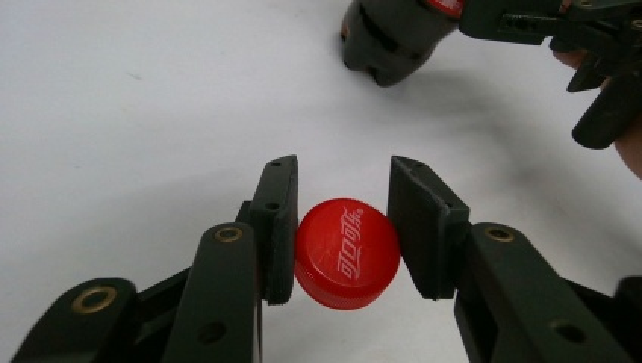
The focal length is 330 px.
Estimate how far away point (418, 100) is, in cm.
24.2
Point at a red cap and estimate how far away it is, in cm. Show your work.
Position in the image: (345, 266)
Endpoints: (347, 198), (347, 309)
Size in pixels = 309 - 198 = 111 px
Actual size ~ 3.0 cm
Distance = focal length * actual size / size in pixels = 330 * 3.0 / 111 = 8.9 cm
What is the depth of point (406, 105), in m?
0.234
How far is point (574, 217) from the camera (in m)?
0.278
